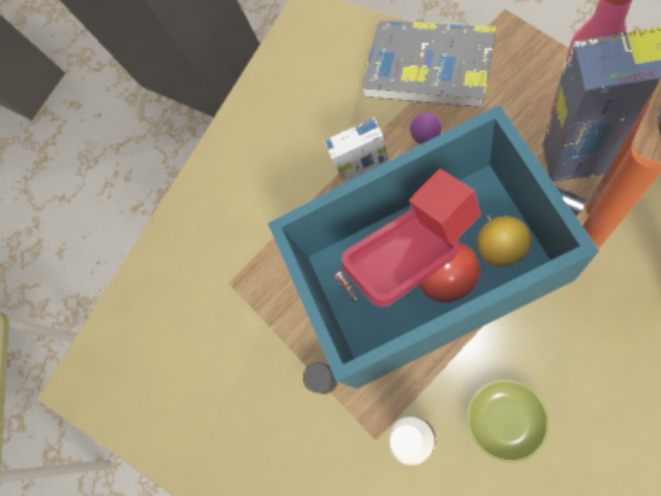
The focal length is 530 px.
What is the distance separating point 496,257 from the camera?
61.8 cm

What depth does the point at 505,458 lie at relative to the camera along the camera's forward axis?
1.907 ft

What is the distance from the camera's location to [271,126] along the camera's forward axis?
31.93 inches

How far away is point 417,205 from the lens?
0.573 m

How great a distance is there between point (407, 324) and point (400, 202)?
0.159 m

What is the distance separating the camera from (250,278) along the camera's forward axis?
2.426 feet

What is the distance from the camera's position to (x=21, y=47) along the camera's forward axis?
2056 mm

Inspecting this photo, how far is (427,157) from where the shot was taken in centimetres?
61.6

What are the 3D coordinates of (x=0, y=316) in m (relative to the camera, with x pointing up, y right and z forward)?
(-0.176, -0.843, 1.404)

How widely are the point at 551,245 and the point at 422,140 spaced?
0.721 ft

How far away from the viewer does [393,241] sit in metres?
0.610

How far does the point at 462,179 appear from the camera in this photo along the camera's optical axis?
71.0 cm

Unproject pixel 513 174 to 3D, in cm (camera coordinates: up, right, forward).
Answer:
(8.8, 22.1, 63.0)

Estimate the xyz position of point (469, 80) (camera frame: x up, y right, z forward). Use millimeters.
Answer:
(232, 193, 733)
